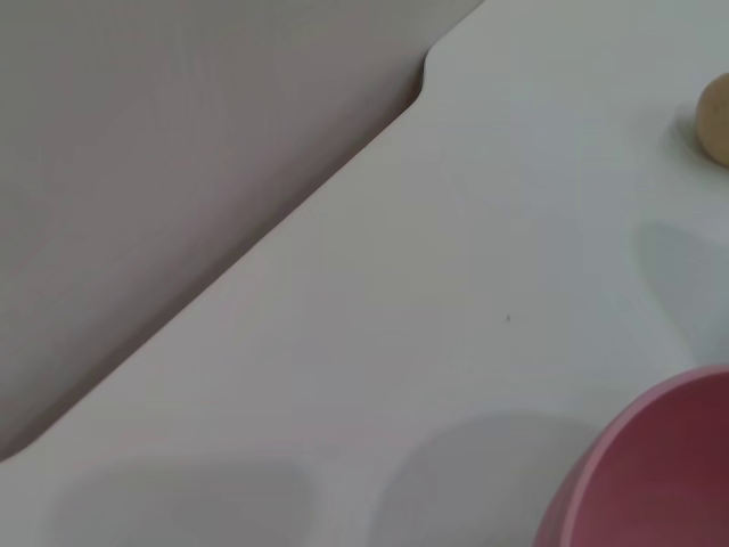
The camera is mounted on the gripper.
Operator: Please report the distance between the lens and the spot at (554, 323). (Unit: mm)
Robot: 354
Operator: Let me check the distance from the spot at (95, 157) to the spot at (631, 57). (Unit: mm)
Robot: 366
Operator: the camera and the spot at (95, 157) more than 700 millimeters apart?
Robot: no
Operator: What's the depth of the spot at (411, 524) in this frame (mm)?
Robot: 295
